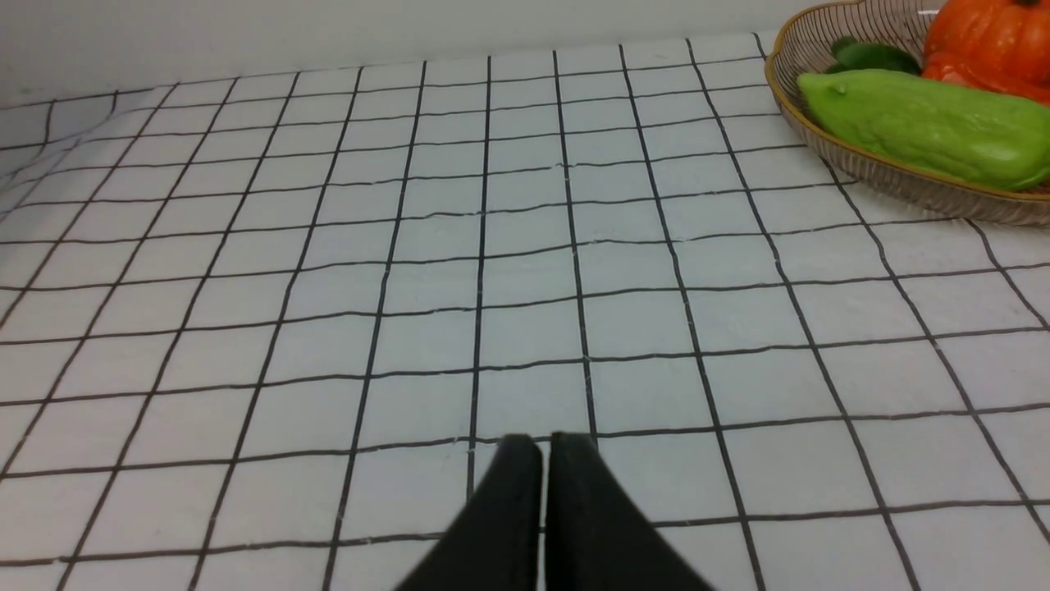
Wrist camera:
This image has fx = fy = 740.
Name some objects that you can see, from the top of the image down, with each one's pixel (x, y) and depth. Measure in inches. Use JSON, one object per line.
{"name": "wicker basket", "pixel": [803, 44], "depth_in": 17.8}
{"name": "dark green vegetable", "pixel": [849, 53], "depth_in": 17.4}
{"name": "dark green vegetable", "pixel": [1000, 141], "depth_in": 13.5}

